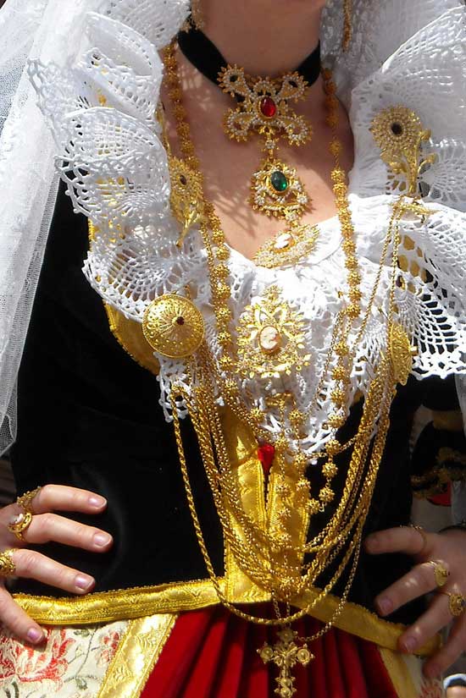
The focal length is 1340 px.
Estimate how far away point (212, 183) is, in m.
1.085
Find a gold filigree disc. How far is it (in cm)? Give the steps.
Location: (174, 327)
Opposite edges: (156, 298), (191, 355)
Apparent size = sqrt((191 - 156)**2 + (355 - 298)**2) = 67 px
Real size ~ 4.9 cm
Distance from the camera = focal length * real size / apparent size = 1340 * 4.9 / 67 = 98.0 cm
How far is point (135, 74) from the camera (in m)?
1.006
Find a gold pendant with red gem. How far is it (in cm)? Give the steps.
Location: (271, 127)
Opposite edges: (241, 68), (290, 220)
Apparent size = sqrt((290 - 241)**2 + (220 - 68)**2) = 160 px
Real size ~ 13.6 cm
Distance from the camera = focal length * real size / apparent size = 1340 * 13.6 / 160 = 113.9 cm
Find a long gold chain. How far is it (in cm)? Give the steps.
Location: (229, 389)
Opposite edges: (174, 51), (309, 584)
Apparent size = sqrt((309 - 174)**2 + (584 - 51)**2) = 550 px
Real size ~ 41.1 cm
Distance from the camera = focal length * real size / apparent size = 1340 * 41.1 / 550 = 100.1 cm
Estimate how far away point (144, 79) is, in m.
0.997
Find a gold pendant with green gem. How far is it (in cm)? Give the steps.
Location: (278, 190)
Opposite edges: (259, 167), (299, 217)
Apparent size = sqrt((299 - 259)**2 + (217 - 167)**2) = 64 px
Real size ~ 5.3 cm
Distance from the camera = focal length * real size / apparent size = 1340 * 5.3 / 64 = 111.0 cm
